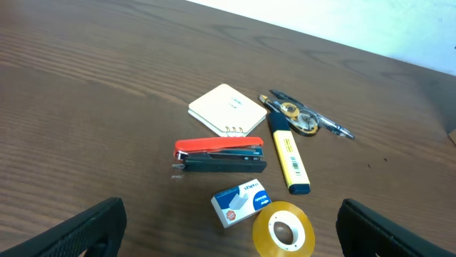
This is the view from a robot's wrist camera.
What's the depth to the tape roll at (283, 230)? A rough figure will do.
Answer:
22 centimeters
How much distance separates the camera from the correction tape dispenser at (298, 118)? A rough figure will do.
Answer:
33 centimeters
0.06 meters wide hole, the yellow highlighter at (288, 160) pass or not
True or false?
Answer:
True
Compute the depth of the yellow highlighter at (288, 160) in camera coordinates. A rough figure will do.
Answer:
27 centimeters
